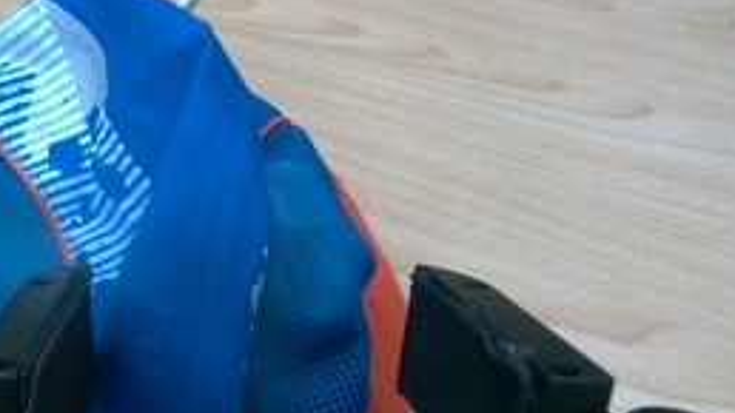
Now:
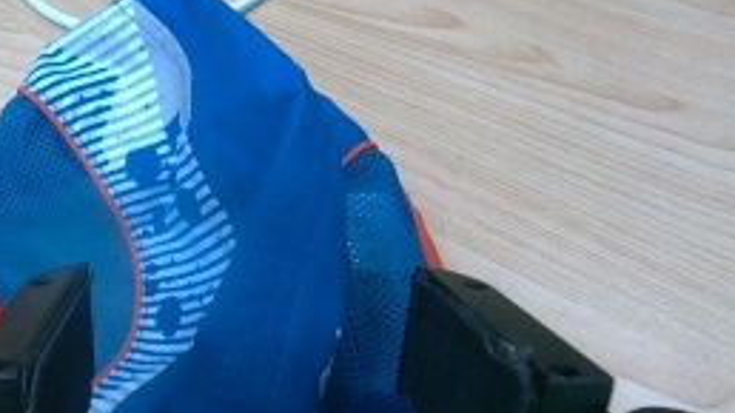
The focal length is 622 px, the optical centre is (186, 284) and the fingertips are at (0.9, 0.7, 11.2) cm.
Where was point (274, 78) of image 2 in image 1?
[188, 45]
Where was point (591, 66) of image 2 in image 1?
[479, 58]
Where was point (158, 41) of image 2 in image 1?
[71, 35]
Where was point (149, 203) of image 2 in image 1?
[75, 192]
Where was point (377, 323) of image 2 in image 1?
[307, 264]
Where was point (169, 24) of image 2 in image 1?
[81, 18]
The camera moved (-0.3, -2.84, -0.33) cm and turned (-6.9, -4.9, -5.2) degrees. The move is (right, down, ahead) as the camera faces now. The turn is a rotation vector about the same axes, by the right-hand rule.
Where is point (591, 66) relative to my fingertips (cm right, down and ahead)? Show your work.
Match in image 1: (479, 58)
Lens distortion: small
With the camera's turn undone = (479, 58) rotated by (6.9, 4.9, 5.2) degrees = (590, -11)
Shift in y = -11 - 66 = -77 px
Pixels from centre = -11 - 284 = -295 px
Depth = (focal length * move down - pixels from centre * move ahead) / shift = (622 * (-2.84) - (-295) * (-0.33)) / (-77) = (-1766.48 - 97.35) / (-77) = -1863.83 / (-77) = 24.2 cm
Right of the camera: about 15.9 cm
Down from the camera: about -8.6 cm
From the fingertips = (right, down, depth) - fingertips = (15.9, -8.6, 24.2) - (0.9, 0.7, 11.2) = (15.0, -9.3, 13.0) cm
If I closed now, would that point be between the fingertips? no
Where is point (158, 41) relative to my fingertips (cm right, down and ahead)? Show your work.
Match in image 1: (71, 35)
Lens distortion: small
With the camera's turn undone = (71, 35) rotated by (6.9, 4.9, 5.2) degrees = (148, -61)
Shift in y = -61 - 41 = -102 px
Pixels from centre = -61 - 284 = -345 px
Depth = (focal length * move down - pixels from centre * move ahead) / shift = (622 * (-2.84) - (-345) * (-0.33)) / (-102) = (-1766.48 - 113.85) / (-102) = -1880.33 / (-102) = 18.4 cm
Right of the camera = (x - centre x) * depth / focal length = (158 - 186) * 18.4 / 622 = -0.8 cm
Down from the camera = (y - centre y) * depth / focal length = (41 - 284) * 18.4 / 622 = -7.2 cm
From the fingertips = (right, down, depth) - fingertips = (-0.8, -7.2, 18.4) - (0.9, 0.7, 11.2) = (-1.7, -7.9, 7.2) cm
If I closed now, would that point be between the fingertips? no
